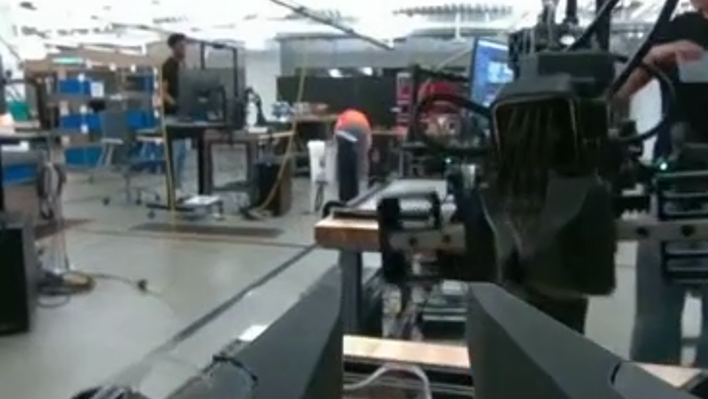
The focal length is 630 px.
As for the surface at (134, 274) and the surface at (153, 207), the farther away is the surface at (153, 207).
Taking depth into account, the surface at (417, 324) and the surface at (151, 103) are 13.8ft apart.
The surface at (284, 85) sits 19.0ft from the camera.
Measured in 3D, the distance from the surface at (153, 207) to the surface at (188, 85) is 4.0ft.
From the lens, the surface at (151, 103) is about 19.3ft away.
Between the surface at (134, 274) and the surface at (276, 20), the distance is 8.9ft.
